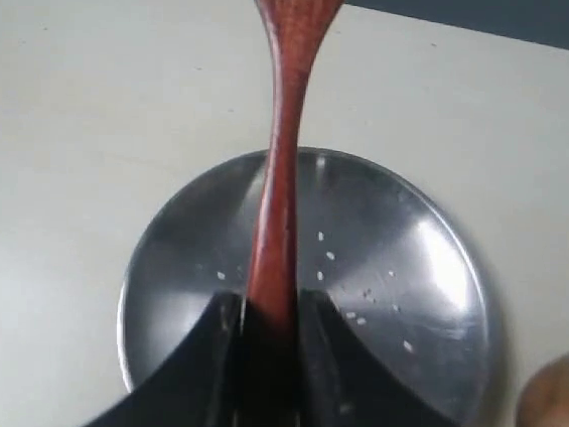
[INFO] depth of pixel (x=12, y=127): 0.36 m
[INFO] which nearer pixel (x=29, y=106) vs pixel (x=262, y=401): Pixel (x=262, y=401)
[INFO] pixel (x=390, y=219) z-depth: 0.30 m
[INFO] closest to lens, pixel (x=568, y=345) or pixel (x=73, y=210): Pixel (x=568, y=345)
